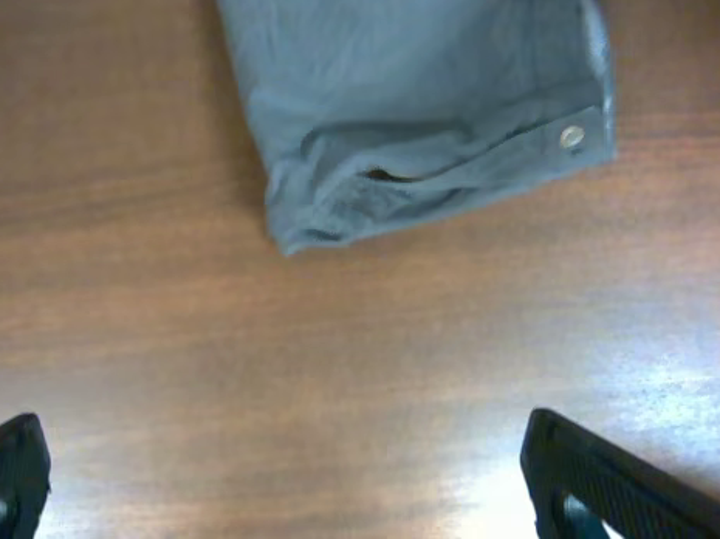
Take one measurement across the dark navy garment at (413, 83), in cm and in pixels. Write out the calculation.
Real size ≈ 26.7 cm
Endpoints: (248, 120), (606, 40)
Size in the image = √((606 − 248)² + (120 − 40)²) = 367 px
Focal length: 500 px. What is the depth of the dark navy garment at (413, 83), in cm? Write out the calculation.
Depth = focal length × real size ÷ size in the image = 500 × 26.7 ÷ 367 = 36.4 cm
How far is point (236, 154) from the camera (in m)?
0.398
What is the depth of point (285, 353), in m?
0.394
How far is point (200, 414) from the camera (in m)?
0.393
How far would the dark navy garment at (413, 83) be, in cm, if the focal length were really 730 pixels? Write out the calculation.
Depth = focal length × real size ÷ size in the image = 730 × 26.7 ÷ 367 = 53.1 cm
